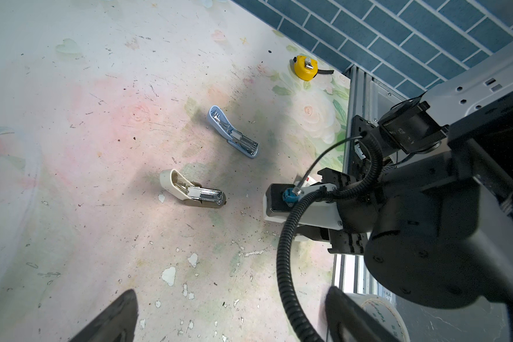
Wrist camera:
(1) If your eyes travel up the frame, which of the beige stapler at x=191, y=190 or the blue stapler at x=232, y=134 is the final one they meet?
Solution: the blue stapler
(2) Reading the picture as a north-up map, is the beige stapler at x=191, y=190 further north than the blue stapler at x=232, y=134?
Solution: no
